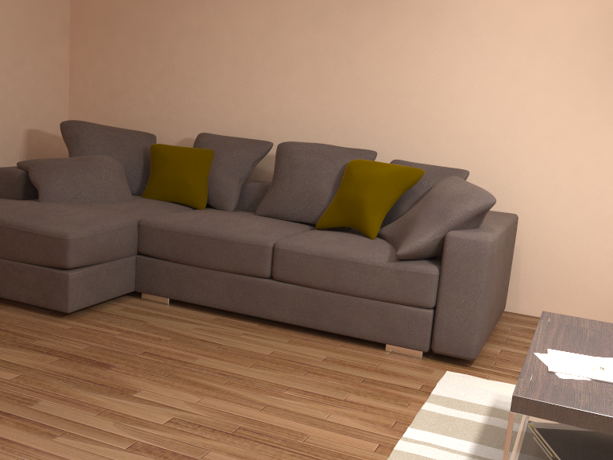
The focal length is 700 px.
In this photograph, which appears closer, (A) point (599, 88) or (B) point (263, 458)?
(B) point (263, 458)

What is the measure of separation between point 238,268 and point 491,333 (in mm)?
1625

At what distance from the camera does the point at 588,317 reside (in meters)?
5.02

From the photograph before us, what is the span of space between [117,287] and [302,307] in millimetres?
1247

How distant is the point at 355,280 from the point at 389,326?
1.09 ft

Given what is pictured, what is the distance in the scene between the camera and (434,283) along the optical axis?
3940 mm

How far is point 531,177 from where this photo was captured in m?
5.05

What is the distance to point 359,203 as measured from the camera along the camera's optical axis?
4527 millimetres

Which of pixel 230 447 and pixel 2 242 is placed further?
pixel 2 242

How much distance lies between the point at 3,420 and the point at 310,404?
4.38ft

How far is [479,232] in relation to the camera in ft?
13.0

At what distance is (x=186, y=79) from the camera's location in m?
6.04

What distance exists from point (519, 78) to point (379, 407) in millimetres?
2784

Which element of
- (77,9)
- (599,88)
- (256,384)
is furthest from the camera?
(77,9)

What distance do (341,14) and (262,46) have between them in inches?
27.9

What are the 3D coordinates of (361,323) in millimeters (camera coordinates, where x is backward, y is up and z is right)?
(-4131, -552, 325)

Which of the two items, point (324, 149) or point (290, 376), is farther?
point (324, 149)

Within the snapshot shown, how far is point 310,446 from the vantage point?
2.87m

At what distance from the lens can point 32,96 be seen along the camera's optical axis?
613 cm

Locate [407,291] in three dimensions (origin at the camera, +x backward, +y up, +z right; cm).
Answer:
(-399, -35, 57)

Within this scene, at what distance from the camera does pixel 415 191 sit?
4.65m

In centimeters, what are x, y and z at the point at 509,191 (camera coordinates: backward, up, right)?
(-512, 28, 147)

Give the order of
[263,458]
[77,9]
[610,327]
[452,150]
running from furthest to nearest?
[77,9]
[452,150]
[610,327]
[263,458]
